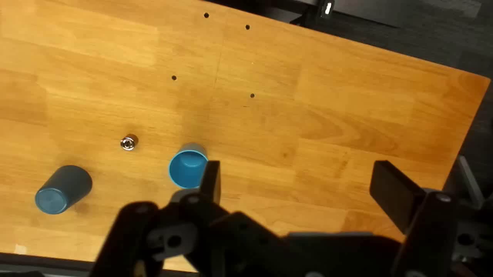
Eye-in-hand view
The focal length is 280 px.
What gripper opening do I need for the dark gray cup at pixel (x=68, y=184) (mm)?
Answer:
69 millimeters.
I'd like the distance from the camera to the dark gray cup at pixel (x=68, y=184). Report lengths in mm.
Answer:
541 millimeters.
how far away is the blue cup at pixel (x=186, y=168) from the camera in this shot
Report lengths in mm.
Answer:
590 millimeters.
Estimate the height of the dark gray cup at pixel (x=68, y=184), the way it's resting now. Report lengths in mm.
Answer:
86 millimeters.
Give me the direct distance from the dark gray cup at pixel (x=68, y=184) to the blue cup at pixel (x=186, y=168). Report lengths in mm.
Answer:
223 millimeters.
